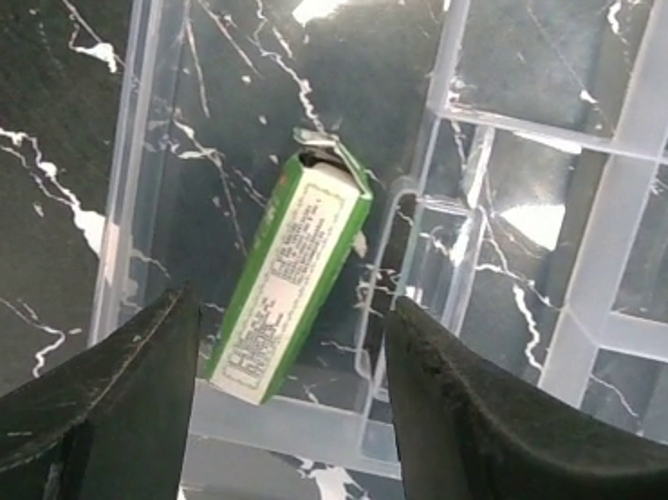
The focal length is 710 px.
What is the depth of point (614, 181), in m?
0.18
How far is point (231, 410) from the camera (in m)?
0.20
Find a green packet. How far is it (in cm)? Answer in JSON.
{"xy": [320, 199], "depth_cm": 15.3}
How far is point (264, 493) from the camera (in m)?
0.21
